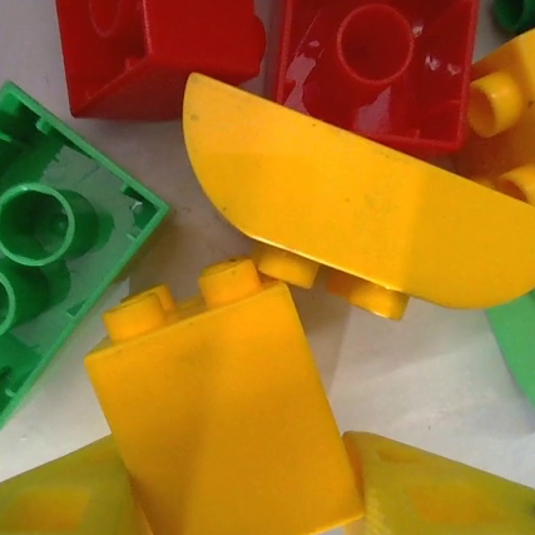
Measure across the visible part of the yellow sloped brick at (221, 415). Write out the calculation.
True size: about 3.2 cm
Opposite edges: (121, 454), (318, 379)
Apparent size = sqrt((318 - 121)^2 + (454 - 379)^2) = 211 px
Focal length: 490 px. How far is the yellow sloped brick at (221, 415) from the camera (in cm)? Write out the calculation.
Distance from the camera = focal length * true size / apparent size = 490 * 3.2 / 211 = 7.4 cm
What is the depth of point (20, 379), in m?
0.087
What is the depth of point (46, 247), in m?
0.093
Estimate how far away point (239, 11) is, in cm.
7.2
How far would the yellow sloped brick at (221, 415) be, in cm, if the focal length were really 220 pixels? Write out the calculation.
Distance from the camera = focal length * true size / apparent size = 220 * 3.2 / 211 = 3.3 cm
